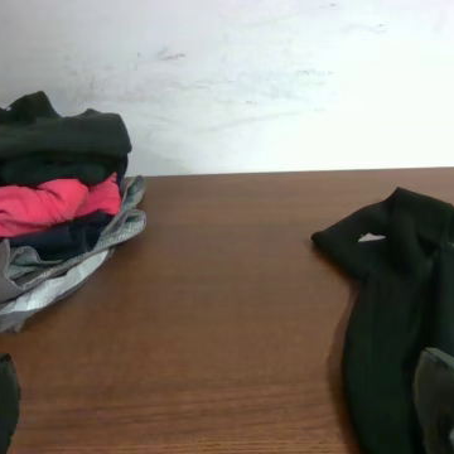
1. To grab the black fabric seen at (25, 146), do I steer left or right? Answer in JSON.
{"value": "left"}
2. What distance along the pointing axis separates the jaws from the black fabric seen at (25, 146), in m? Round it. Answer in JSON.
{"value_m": 0.29}
